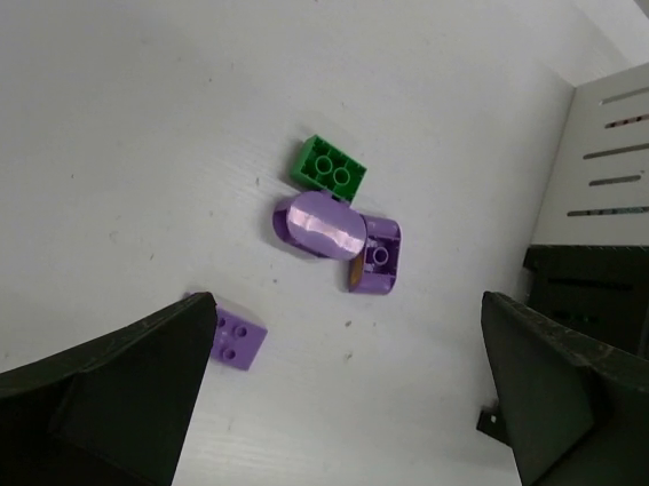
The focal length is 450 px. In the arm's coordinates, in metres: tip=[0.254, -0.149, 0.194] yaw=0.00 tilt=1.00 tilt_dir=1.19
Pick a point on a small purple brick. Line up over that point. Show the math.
Small purple brick: pixel (238, 337)
Spot straight below the gripper: (222, 279)
Gap right in the image ≈ 0.005 m
Gap up in the image ≈ -0.038 m
Image right, in the arm's axes = (cos(yaw), sin(yaw)) = (cos(0.00), sin(0.00)) = (1.000, 0.000)
Image up, in the arm's axes = (-sin(yaw), cos(yaw)) = (0.000, 1.000)
Move = gap right · image right + gap up · image up = 0.005 · (1.000, 0.000) + (-0.038) · (0.000, 1.000) = (0.005, -0.038) m
New position = tip + move = (0.254, -0.149) + (0.005, -0.038) = (0.259, -0.187) m
Length of the move = √(0.005² + (-0.038)²) = 0.038 m
Lined up already (within 0.02 m)? 0.038 ≥ 0.02, so no
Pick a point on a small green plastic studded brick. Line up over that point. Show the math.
Small green plastic studded brick: pixel (322, 167)
Spot straight below the gripper: (222, 279)
Gap right in the image ≈ 0.068 m
Gap up in the image ≈ 0.081 m
Image right, in the arm's axes = (cos(yaw), sin(yaw)) = (cos(0.00), sin(0.00)) = (1.000, 0.000)
Image up, in the arm's axes = (-sin(yaw), cos(yaw)) = (0.000, 1.000)
Move = gap right · image right + gap up · image up = 0.068 · (1.000, 0.000) + 0.081 · (0.000, 1.000) = (0.068, 0.081) m
New position = tip + move = (0.254, -0.149) + (0.068, 0.081) = (0.322, -0.068) m
Length of the move = √(0.068² + 0.081²) = 0.106 m
Lined up already (within 0.02 m)? 0.106 ≥ 0.02, so no
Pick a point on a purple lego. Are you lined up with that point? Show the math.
Purple lego: pixel (373, 270)
Spot straight below the gripper: (222, 279)
Gap right in the image ≈ 0.111 m
Gap up in the image ≈ 0.004 m
Image right, in the arm's axes = (cos(yaw), sin(yaw)) = (cos(0.00), sin(0.00)) = (1.000, 0.000)
Image up, in the arm's axes = (-sin(yaw), cos(yaw)) = (0.000, 1.000)
Move = gap right · image right + gap up · image up = 0.111 · (1.000, 0.000) + 0.004 · (0.000, 1.000) = (0.111, 0.004) m
New position = tip + move = (0.254, -0.149) + (0.111, 0.004) = (0.365, -0.145) m
Length of the move = √(0.111² + 0.004²) = 0.111 m
Lined up (within 0.02 m)? 0.111 ≥ 0.02, so no
